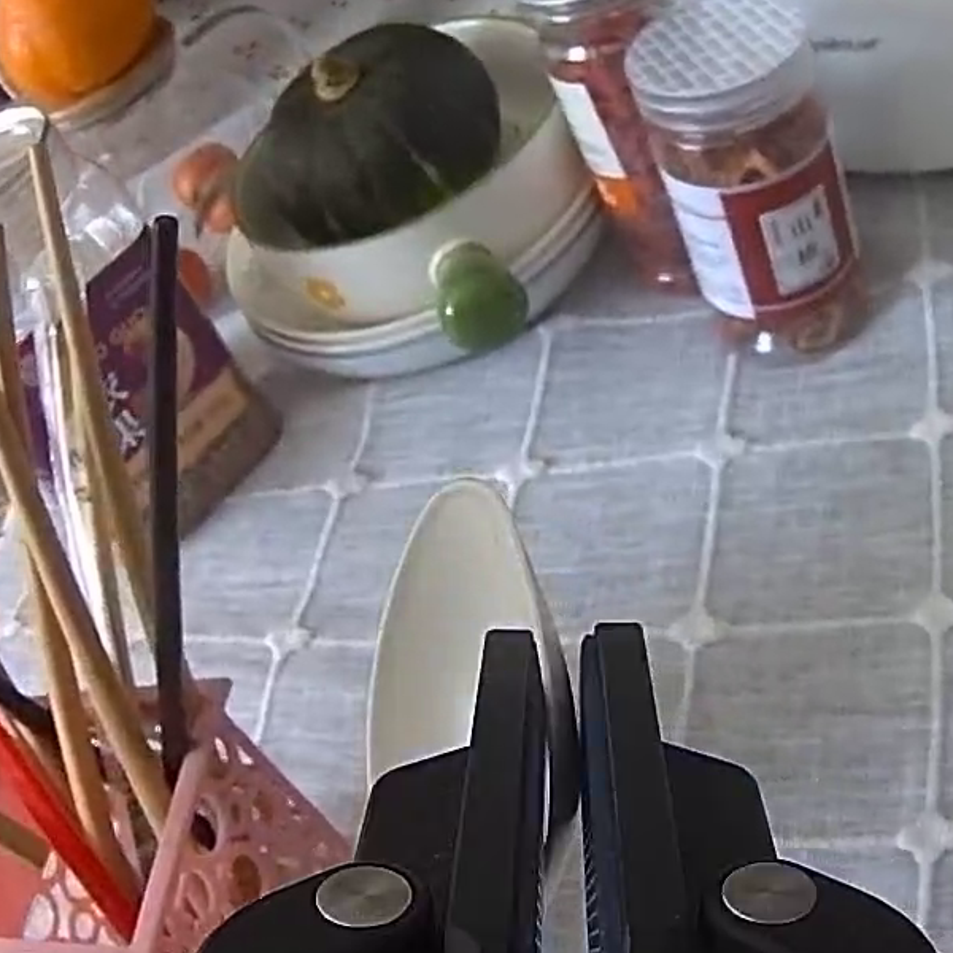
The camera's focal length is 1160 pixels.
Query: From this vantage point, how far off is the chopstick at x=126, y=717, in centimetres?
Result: 23.7cm.
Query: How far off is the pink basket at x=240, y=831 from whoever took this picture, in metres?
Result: 0.251m.
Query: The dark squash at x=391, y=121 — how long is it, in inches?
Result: 4.6in.
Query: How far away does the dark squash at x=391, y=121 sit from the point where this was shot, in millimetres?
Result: 440mm.
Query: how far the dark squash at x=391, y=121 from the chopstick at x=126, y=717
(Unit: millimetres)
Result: 266mm.
